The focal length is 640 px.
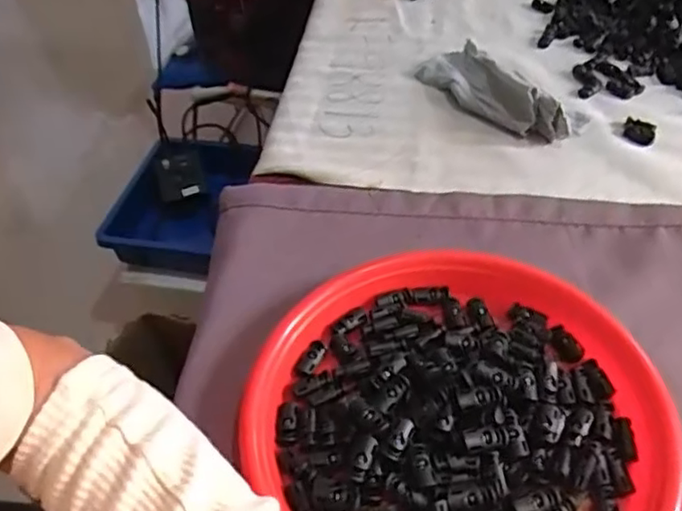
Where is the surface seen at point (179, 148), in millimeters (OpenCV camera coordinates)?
(-253, -169, 1000)

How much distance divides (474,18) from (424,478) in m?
0.58

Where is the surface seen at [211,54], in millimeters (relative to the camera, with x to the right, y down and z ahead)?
(-222, -347, 1096)

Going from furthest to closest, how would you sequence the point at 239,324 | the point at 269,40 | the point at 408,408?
the point at 269,40 → the point at 239,324 → the point at 408,408

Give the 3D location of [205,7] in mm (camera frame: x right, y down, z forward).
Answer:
(-229, -419, 1076)

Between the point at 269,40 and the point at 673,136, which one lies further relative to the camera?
the point at 269,40

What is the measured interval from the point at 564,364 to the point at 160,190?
756 mm

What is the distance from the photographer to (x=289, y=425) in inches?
16.16

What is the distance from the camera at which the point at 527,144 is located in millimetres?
609

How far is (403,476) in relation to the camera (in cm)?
37.7

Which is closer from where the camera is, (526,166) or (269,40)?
(526,166)

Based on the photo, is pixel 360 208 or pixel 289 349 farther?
pixel 360 208

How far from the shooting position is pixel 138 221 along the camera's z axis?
103.3cm

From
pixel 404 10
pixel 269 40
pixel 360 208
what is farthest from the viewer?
pixel 269 40

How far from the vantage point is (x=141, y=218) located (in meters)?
1.03

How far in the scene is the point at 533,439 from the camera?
39.2cm

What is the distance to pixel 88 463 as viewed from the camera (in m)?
0.27

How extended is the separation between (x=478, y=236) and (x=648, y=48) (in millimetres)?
334

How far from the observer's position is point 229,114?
114.2cm

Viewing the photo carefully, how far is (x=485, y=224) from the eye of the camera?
53.3 cm

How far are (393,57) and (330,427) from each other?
472 mm

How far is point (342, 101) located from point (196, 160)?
39.7 cm

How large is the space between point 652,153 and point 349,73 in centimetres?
31.9
